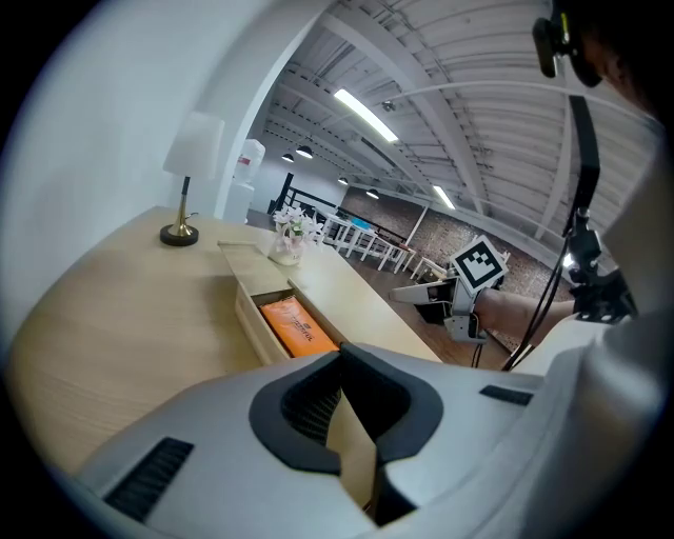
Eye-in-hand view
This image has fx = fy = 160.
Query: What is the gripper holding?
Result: Nothing that can be seen.
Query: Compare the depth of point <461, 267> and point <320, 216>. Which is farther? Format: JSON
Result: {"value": "point <320, 216>"}
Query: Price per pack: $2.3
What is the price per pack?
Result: The price is $2.3 per pack.
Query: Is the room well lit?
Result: Yes, the room is bright, with ceiling lights on.
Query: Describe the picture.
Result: A fisheye view over a gripper shows a light wooden table with a lamp, a vase of flowers and an open compartment holding an orange pack, in a large room with a white beamed ceiling.
